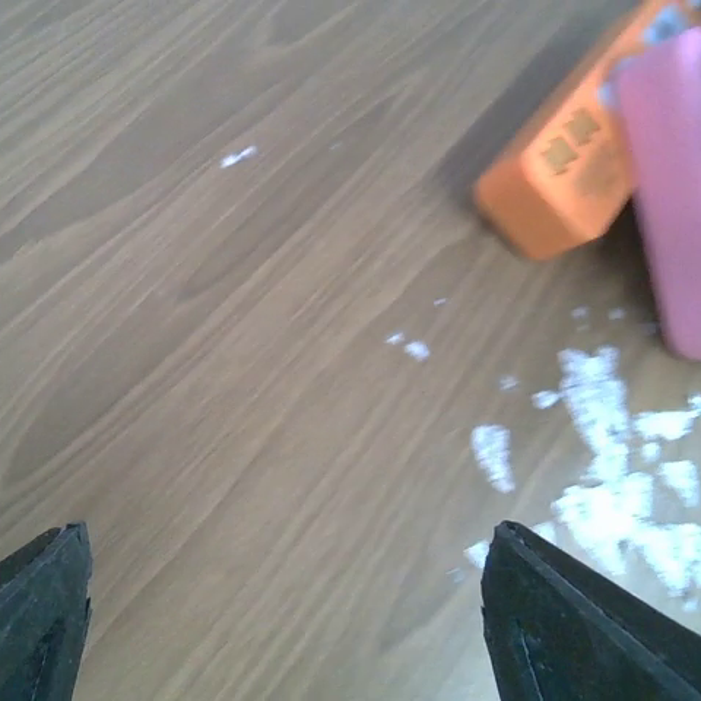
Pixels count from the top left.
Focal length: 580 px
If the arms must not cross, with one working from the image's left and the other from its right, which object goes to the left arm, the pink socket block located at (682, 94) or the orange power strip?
the orange power strip
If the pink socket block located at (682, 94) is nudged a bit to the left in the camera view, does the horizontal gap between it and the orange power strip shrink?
yes
